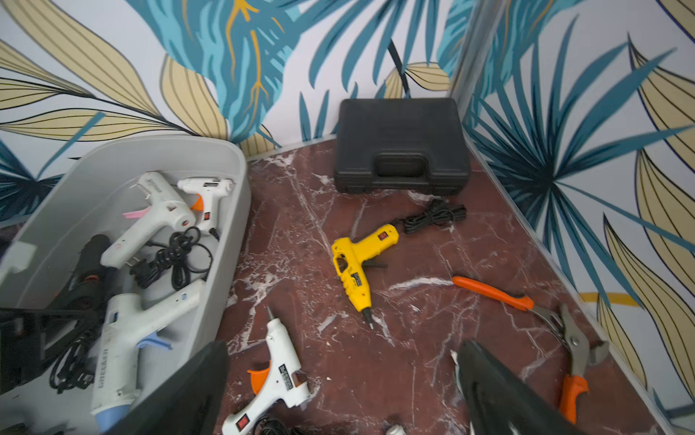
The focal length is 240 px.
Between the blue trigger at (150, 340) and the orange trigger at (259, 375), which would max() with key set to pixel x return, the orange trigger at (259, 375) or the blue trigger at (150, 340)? the orange trigger
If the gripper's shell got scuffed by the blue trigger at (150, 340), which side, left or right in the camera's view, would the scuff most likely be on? left
